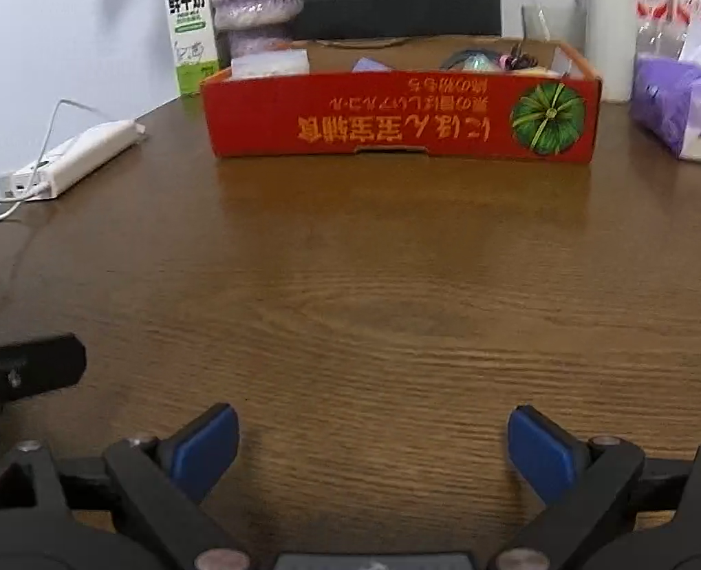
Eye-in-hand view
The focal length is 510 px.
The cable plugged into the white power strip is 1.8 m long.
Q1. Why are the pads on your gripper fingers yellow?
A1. The pads on my gripper fingers are blue, not yellow.

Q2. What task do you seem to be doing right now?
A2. No clear task is under way; my gripper is open and empty above the table.

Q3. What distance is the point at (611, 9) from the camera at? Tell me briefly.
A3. Approximately 469 mm.

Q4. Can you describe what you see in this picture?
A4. Two blue-tipped gripper fingers are held open over a brown wood-grain table, with an open red box of assorted items at the back, a white power strip on the left and a purple package on the right.

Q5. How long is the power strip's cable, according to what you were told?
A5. 1.8 m

